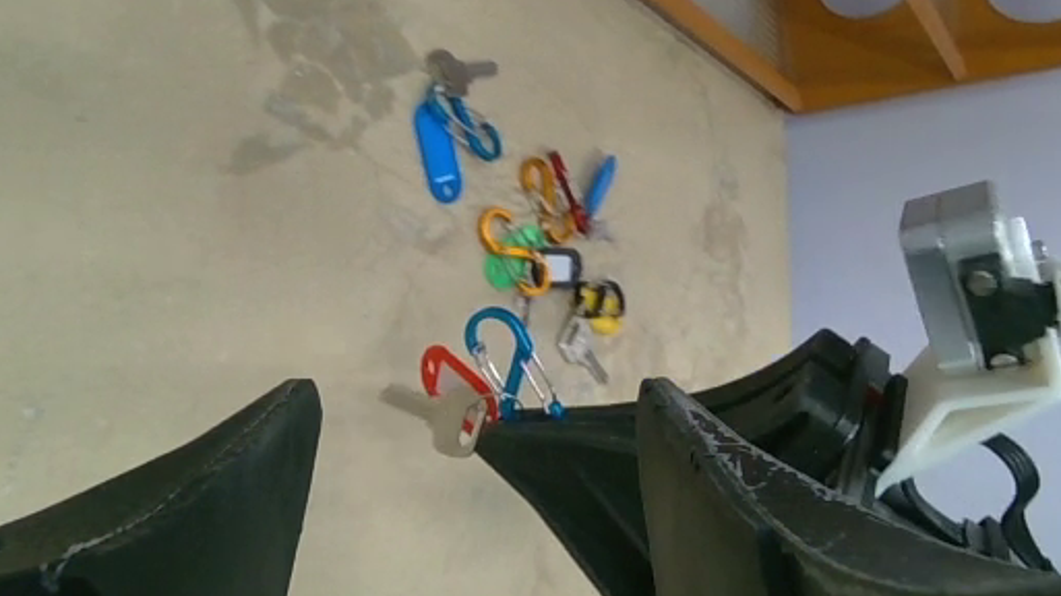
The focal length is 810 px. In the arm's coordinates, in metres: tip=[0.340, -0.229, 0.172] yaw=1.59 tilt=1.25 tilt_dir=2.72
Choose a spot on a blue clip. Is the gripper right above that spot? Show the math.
Blue clip: pixel (555, 408)
Going straight down, the gripper lands at: (78, 405)
Offset right in the image ≈ 0.112 m
Offset up in the image ≈ 0.001 m
Image right, in the arm's axes = (cos(yaw), sin(yaw)) = (cos(1.59), sin(1.59)) = (-0.019, 1.000)
Image up, in the arm's axes = (-sin(yaw), cos(yaw)) = (-1.000, -0.019)
Move = offset right × image right + offset up × image up = 0.112 × (-0.019, 1.000) + 0.001 × (-1.000, -0.019) = (-0.003, 0.112) m
New position = tip + move = (0.340, -0.229) + (-0.003, 0.112) = (0.337, -0.117) m
Distance to move = √((-0.003)² + 0.112²) = 0.112 m
Lined up (within 0.02 m)? 0.112 ≥ 0.02, so no
